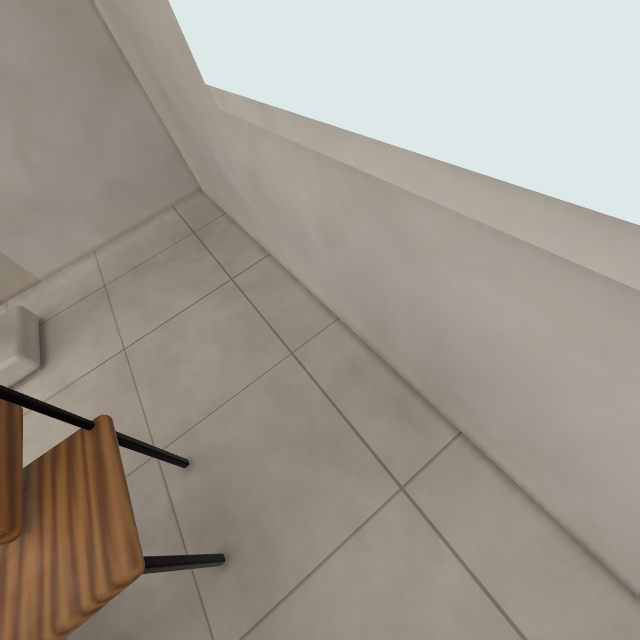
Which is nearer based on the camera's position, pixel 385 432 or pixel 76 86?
pixel 385 432

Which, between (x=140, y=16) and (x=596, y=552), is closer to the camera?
(x=596, y=552)

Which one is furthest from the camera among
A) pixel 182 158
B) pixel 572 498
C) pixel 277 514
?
pixel 182 158

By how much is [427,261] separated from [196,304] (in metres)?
1.514

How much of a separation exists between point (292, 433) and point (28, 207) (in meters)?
2.432

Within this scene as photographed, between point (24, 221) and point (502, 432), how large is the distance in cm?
304.8

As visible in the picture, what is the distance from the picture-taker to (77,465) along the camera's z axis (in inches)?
32.25

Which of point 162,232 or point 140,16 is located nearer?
point 140,16

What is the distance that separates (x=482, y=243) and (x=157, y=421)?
4.867 feet

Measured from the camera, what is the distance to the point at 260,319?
1628mm

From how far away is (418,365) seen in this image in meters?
1.043

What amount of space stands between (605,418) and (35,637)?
3.795 feet

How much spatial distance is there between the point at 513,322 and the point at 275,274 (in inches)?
56.22

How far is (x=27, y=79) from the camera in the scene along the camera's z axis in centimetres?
178.5

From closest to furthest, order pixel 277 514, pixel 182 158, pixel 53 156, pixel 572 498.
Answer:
pixel 572 498, pixel 277 514, pixel 53 156, pixel 182 158

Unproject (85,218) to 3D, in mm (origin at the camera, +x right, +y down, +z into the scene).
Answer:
(-1788, -774, 2325)

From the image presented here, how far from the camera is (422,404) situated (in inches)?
46.29

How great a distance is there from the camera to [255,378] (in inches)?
55.86

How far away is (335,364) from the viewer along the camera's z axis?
136.5cm

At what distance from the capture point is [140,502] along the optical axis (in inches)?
47.44

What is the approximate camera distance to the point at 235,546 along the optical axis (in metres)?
1.042

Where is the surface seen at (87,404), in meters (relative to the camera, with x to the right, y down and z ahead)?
(-1.190, 0.432, 1.560)

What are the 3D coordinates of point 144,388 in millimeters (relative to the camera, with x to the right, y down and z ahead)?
(-884, 345, 1535)
